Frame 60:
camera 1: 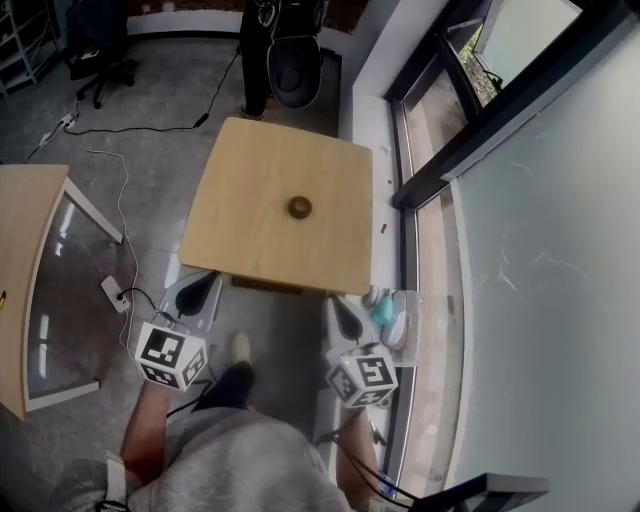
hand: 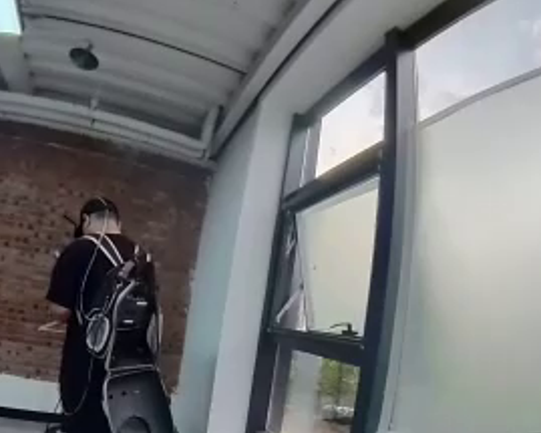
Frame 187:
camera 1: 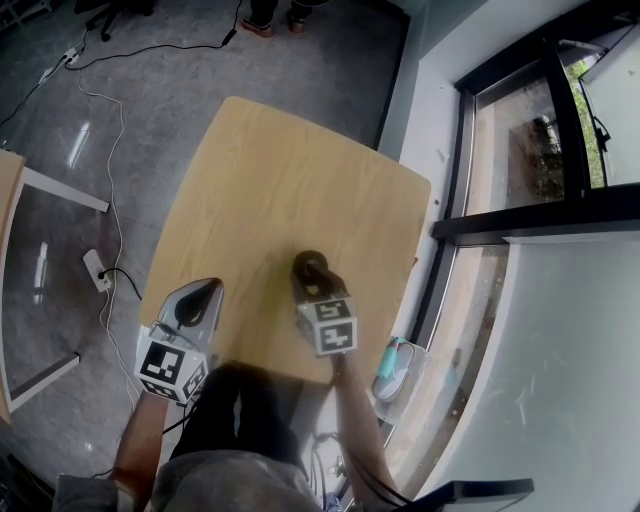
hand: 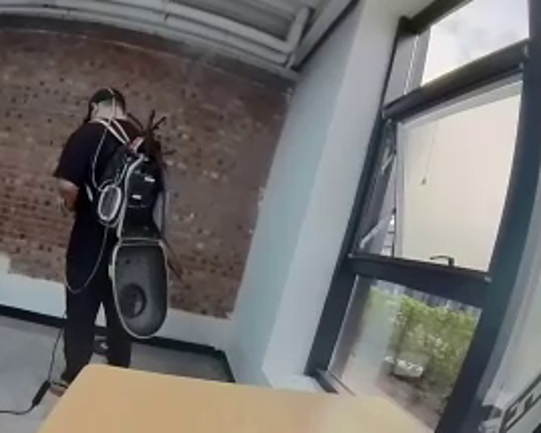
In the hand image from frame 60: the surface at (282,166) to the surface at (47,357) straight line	2.4 m.
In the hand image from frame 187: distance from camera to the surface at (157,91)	2.4 m.
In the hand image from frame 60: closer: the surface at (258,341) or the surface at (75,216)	The surface at (258,341).
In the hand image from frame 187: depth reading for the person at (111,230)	1.3 m.
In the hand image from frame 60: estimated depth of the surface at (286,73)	1.9 m.
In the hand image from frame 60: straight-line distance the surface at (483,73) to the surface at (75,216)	2.9 m.
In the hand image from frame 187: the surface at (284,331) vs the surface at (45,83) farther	The surface at (45,83).
